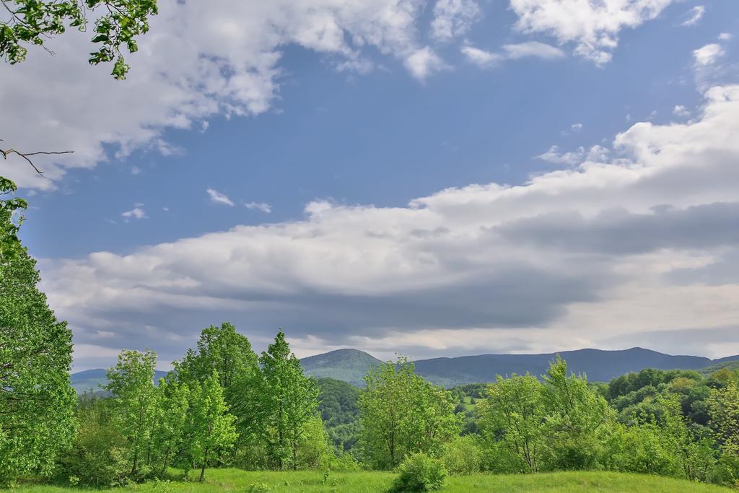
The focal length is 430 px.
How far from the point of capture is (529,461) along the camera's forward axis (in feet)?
179

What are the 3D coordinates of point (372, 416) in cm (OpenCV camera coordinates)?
(31, 2061, 5272)

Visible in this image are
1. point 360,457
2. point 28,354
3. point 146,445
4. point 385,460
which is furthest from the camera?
point 360,457

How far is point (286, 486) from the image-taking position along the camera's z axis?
3619 cm

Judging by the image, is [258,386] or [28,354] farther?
[258,386]

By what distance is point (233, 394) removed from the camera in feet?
188

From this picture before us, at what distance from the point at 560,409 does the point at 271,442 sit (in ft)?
120

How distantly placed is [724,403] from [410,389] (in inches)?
1432

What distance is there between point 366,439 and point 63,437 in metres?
31.7

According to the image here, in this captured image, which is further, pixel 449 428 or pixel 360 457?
pixel 360 457

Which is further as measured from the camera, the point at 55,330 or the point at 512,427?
the point at 512,427

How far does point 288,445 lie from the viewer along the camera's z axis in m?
51.7

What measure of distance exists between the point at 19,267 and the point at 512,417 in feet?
184

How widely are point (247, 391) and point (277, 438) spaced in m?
7.78

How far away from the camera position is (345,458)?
6425cm

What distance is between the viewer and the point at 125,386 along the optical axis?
1736 inches

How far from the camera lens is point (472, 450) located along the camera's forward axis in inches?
2731

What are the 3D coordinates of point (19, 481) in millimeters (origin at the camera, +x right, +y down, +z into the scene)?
(-31834, 21310, 39406)

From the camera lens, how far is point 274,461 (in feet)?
184

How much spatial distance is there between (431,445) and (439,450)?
1.11m

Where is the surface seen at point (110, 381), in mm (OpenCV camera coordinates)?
(-27684, 14401, 46281)

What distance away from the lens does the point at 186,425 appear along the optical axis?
4378 centimetres

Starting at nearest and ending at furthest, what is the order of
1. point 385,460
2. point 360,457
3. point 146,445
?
point 146,445 < point 385,460 < point 360,457
